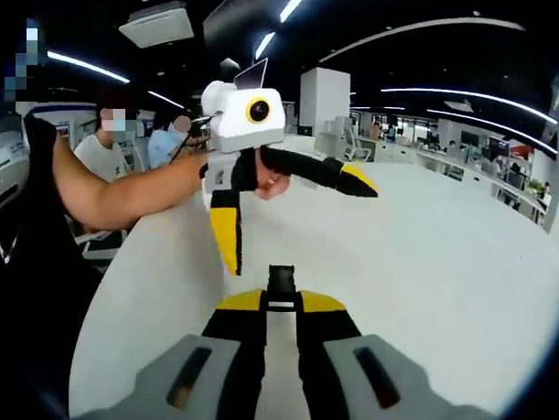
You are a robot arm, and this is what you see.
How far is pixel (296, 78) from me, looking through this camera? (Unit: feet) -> From the lens, pixel (296, 78) is about 16.0 ft away.
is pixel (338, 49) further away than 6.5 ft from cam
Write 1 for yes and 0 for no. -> 1
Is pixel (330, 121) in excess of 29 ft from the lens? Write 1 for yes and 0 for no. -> 0
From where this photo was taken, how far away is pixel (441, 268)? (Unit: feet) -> The scene depth at pixel (441, 268) is 0.6 ft.
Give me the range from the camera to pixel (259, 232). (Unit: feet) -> The camera is separated from pixel (259, 232) by 0.9 ft.
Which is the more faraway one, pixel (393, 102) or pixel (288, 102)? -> Checking pixel (393, 102) against pixel (288, 102), the farther from the camera turns out to be pixel (288, 102).
